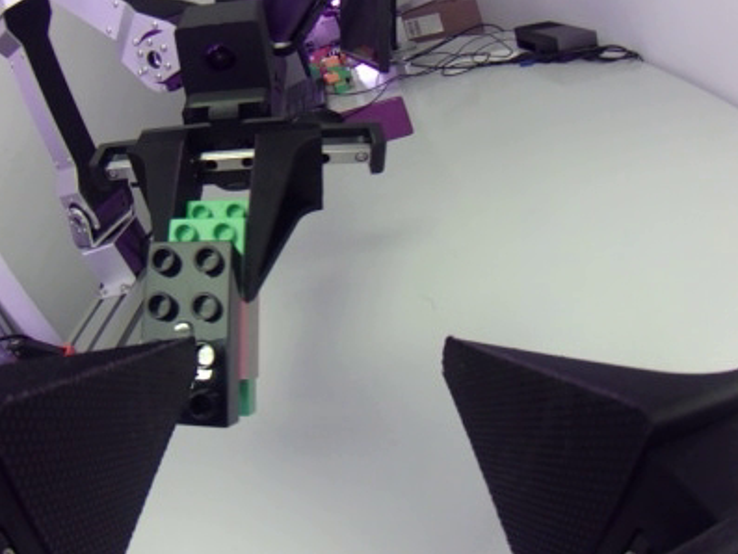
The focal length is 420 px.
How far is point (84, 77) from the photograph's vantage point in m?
1.414

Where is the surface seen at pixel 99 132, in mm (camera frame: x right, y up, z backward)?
(-1192, 626, -1526)

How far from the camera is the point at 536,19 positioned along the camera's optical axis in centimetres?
117.8

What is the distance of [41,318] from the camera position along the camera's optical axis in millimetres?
1125

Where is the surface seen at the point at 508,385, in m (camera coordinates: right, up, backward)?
(0.029, -0.023, -0.084)

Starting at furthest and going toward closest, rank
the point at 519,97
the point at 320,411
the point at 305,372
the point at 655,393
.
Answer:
the point at 519,97, the point at 305,372, the point at 320,411, the point at 655,393

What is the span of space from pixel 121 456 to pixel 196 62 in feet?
0.650

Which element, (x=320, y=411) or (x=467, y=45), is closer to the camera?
(x=320, y=411)

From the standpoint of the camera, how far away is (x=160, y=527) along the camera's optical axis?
0.235 metres

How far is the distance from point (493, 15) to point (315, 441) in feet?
6.537

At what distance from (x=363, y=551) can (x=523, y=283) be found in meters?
0.234

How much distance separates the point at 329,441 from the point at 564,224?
0.936 ft

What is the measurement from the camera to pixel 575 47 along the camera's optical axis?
0.752 m

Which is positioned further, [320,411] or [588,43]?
[588,43]

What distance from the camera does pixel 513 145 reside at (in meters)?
0.528

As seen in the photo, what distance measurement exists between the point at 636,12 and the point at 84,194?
3.334ft

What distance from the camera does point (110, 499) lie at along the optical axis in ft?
0.206

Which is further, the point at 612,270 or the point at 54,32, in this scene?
the point at 54,32

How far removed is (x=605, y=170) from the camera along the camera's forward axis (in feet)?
1.380

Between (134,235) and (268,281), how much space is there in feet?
0.598

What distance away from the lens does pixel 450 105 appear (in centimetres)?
72.6

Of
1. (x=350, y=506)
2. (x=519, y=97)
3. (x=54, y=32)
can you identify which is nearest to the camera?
(x=350, y=506)

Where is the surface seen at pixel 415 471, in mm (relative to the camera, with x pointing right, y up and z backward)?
(30, -118, -237)
